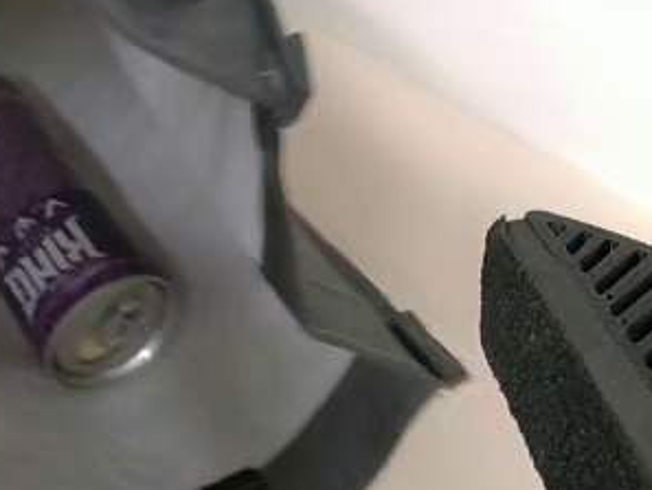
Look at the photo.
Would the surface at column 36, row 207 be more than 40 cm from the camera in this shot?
nope

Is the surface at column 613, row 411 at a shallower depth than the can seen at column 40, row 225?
yep

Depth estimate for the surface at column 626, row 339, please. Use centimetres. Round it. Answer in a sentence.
Along the camera's viewing axis, the surface at column 626, row 339 is 9 cm out.

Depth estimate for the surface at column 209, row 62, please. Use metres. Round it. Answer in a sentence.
In camera coordinates, the surface at column 209, row 62 has a depth of 0.19 m.

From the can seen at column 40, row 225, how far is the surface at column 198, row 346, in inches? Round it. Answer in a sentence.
The actual distance between the can seen at column 40, row 225 and the surface at column 198, row 346 is close to 3 in.

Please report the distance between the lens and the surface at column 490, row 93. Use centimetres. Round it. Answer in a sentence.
In this image, the depth of the surface at column 490, row 93 is roughly 48 cm.

